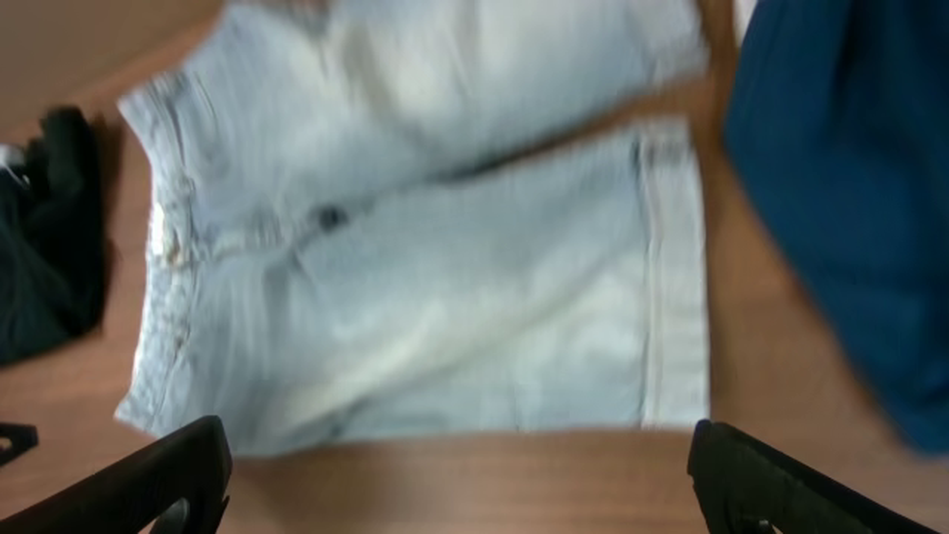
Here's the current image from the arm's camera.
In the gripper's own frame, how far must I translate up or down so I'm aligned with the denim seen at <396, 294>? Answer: It's 0.105 meters down in the gripper's frame.
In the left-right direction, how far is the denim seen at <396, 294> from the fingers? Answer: 0.059 meters left or so.
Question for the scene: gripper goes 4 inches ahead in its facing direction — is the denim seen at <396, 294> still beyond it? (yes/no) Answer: yes
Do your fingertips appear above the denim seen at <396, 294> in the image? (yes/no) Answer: No.
